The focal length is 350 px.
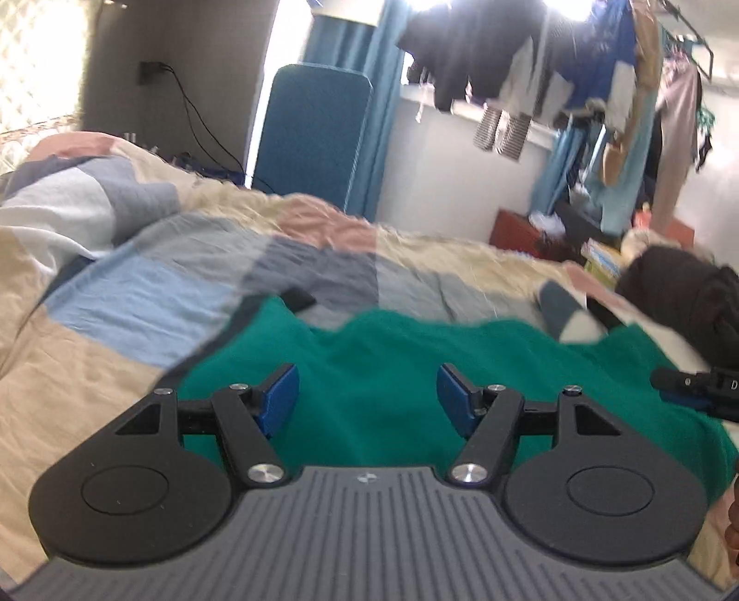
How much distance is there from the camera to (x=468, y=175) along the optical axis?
2279 millimetres

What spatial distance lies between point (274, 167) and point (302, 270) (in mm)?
863

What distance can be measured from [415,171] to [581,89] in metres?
1.27

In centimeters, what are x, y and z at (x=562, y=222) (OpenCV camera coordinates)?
(131.1, -47.6, 205.7)

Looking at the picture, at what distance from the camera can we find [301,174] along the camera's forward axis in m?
1.20

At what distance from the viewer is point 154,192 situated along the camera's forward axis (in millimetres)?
463

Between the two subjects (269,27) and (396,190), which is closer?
(269,27)

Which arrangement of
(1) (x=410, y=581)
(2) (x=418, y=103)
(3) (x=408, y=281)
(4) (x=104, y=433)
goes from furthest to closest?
(2) (x=418, y=103) → (3) (x=408, y=281) → (4) (x=104, y=433) → (1) (x=410, y=581)

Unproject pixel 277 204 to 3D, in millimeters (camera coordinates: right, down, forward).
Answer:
(-176, -172, 647)

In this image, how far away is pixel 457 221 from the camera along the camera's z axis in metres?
2.44

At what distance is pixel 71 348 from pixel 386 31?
2165 millimetres

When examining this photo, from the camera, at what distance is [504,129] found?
171.0 cm

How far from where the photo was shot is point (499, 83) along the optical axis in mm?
1111

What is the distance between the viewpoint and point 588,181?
1.49m

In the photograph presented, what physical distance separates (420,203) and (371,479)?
2.42m

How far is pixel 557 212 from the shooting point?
2123 mm

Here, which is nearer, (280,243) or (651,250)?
(280,243)

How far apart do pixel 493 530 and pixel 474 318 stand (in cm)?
45.1

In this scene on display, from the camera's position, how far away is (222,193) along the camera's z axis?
0.64 metres

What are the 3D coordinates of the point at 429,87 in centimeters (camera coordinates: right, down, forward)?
(38.0, -126.7, 186.5)

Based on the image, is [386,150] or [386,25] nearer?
[386,25]

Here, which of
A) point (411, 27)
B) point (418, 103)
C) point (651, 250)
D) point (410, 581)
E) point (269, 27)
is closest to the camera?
point (410, 581)

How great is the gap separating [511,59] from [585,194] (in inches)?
44.90
